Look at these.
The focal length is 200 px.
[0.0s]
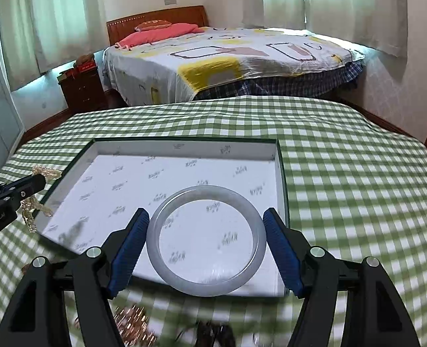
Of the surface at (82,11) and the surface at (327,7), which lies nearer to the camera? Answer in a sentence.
From the camera's viewpoint, the closer of the surface at (82,11) and the surface at (327,7) is the surface at (327,7).
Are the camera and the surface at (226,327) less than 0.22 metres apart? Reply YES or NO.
YES
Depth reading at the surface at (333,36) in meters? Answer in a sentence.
The distance between the lens and the surface at (333,36) is 1.099 metres.
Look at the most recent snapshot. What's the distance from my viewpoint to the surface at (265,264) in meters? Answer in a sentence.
The photo places the surface at (265,264) at a depth of 0.188 metres.
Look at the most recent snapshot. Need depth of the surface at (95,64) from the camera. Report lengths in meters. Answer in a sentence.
In camera coordinates, the surface at (95,64) has a depth of 1.657 metres.
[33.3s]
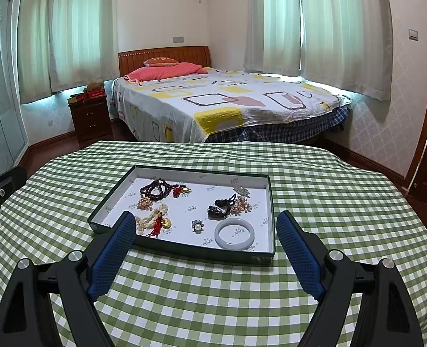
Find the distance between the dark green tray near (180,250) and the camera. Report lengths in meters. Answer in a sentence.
The distance from the camera to the dark green tray near (180,250) is 0.304 metres.
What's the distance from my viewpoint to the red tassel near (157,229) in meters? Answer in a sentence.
The red tassel near (157,229) is at a depth of 0.356 metres.
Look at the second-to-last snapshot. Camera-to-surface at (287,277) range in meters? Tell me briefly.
The surface at (287,277) sits 0.075 metres from the camera.
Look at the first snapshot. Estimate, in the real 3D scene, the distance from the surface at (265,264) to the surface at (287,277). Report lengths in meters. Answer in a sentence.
In the real scene, the surface at (265,264) and the surface at (287,277) are separated by 0.124 metres, point to point.
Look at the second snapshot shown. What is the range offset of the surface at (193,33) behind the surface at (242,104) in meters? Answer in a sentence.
Behind the surface at (242,104), at a greater camera distance, sits the surface at (193,33), by 1.627 metres.
